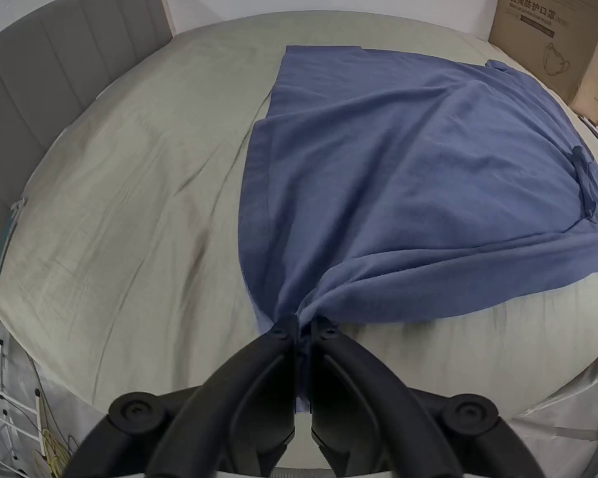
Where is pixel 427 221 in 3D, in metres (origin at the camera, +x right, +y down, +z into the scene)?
(0.089, -0.011, 0.147)

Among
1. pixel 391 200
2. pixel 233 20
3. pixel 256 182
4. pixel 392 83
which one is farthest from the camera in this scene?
pixel 233 20

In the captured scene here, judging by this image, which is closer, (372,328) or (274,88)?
(372,328)

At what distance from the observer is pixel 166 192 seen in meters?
0.19

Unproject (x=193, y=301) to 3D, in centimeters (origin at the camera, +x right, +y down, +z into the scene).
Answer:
(-6.9, 4.2, 14.1)

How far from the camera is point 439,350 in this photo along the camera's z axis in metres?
0.12

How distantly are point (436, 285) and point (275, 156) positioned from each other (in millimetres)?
161

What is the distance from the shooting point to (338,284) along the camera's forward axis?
13.2cm

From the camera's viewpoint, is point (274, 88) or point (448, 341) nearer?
point (448, 341)

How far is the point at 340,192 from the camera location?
16.5 centimetres

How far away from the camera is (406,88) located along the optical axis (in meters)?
0.22

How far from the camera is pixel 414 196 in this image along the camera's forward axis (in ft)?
0.51

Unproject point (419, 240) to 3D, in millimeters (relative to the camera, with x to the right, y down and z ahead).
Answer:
(79, 2, 142)

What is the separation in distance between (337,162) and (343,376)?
0.520 feet

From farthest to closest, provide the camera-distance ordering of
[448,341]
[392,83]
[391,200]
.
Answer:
[392,83]
[391,200]
[448,341]

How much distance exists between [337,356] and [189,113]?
1.016ft

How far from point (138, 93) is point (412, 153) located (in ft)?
1.60

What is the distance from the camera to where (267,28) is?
0.46m

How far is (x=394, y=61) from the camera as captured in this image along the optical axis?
0.946ft

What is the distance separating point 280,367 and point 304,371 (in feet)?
0.07

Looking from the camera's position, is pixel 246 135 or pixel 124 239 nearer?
pixel 124 239

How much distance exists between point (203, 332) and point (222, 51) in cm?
54.1

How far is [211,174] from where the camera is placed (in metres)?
0.19
